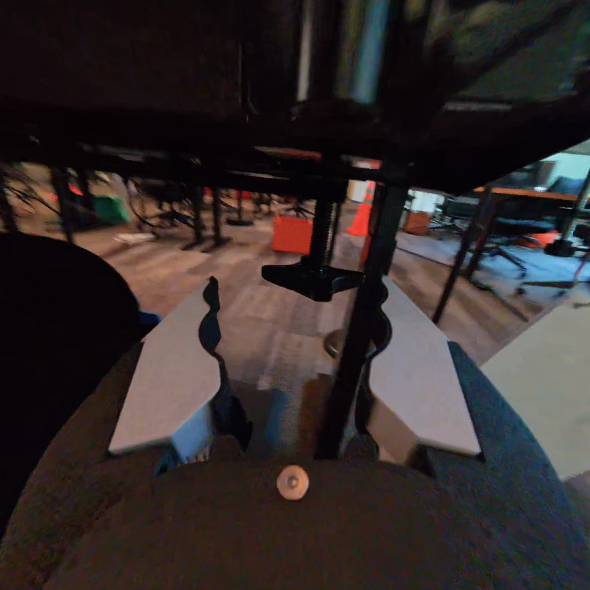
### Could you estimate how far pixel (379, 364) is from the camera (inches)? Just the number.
3.1

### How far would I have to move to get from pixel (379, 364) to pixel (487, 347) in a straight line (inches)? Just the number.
60.3

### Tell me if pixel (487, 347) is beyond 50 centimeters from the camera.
yes

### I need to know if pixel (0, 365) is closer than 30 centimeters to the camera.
yes

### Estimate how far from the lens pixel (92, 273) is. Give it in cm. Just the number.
22.8

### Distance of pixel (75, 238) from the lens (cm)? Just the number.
221.8

